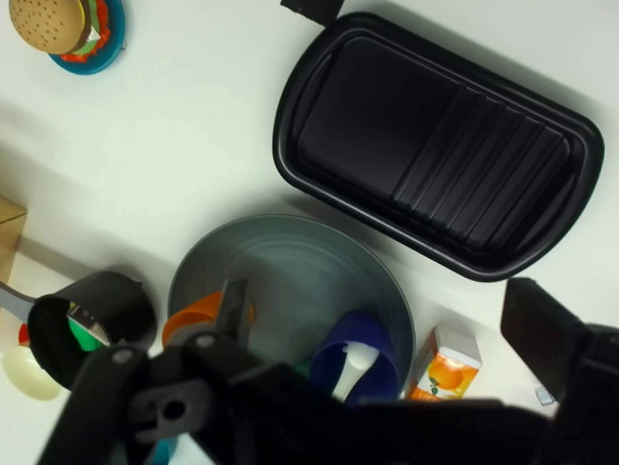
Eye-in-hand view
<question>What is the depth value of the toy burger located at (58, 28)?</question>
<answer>0.405 m</answer>
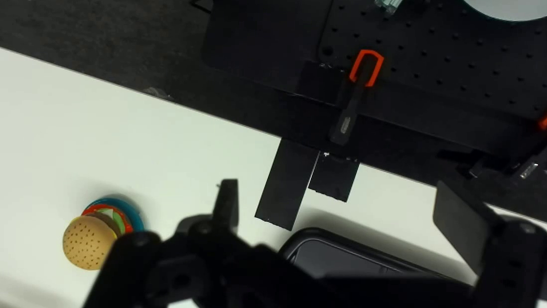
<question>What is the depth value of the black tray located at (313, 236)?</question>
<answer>0.443 m</answer>
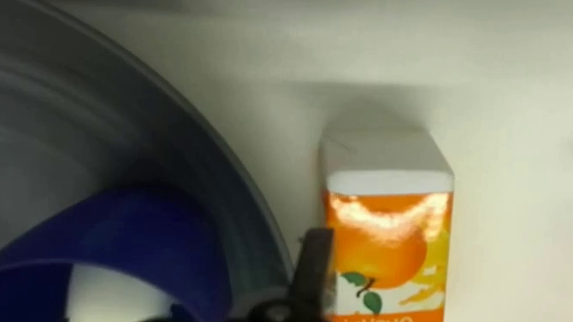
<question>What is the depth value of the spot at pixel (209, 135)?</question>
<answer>0.191 m</answer>
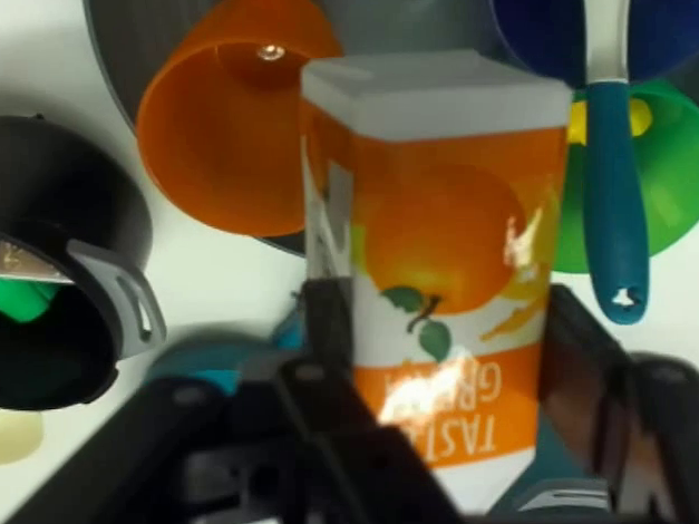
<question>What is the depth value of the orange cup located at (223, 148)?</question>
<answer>0.323 m</answer>
